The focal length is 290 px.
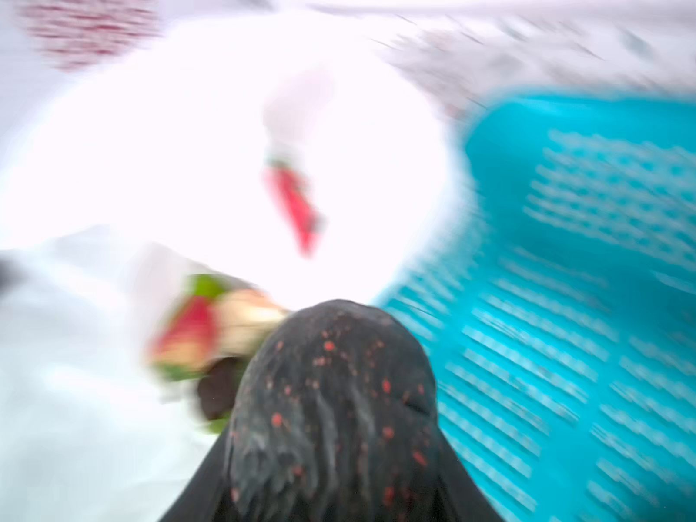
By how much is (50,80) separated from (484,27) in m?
0.608

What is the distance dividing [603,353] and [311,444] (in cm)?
24.1

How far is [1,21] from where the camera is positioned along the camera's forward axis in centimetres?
35.2

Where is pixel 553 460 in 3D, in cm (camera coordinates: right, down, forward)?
(13.6, 12.4, 20.7)

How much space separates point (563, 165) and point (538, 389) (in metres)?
0.146

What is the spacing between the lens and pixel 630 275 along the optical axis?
221mm

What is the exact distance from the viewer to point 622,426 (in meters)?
0.200

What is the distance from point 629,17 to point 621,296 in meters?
0.249

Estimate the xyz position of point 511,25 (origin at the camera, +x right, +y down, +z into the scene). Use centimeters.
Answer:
(17.7, -24.0, 32.4)

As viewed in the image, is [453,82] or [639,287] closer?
[639,287]

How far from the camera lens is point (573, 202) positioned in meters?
0.207

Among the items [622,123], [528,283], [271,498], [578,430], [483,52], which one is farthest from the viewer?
[483,52]

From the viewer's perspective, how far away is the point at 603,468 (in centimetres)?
19.8

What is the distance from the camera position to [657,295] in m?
0.212

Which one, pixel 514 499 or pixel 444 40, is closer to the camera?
pixel 514 499

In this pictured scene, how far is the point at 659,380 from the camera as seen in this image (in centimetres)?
20.0

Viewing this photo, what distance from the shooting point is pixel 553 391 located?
0.218m
